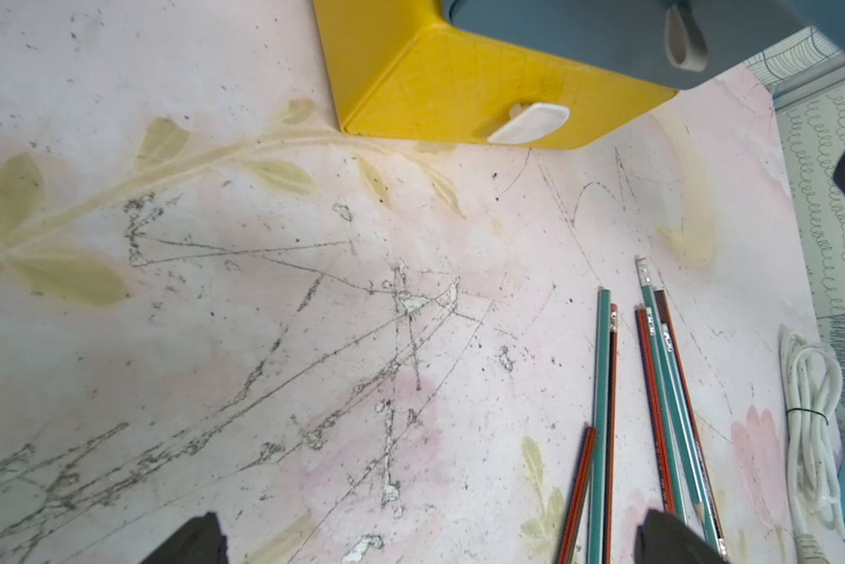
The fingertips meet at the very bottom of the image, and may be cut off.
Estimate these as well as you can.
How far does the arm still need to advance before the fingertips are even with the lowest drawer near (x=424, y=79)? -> 125 millimetres
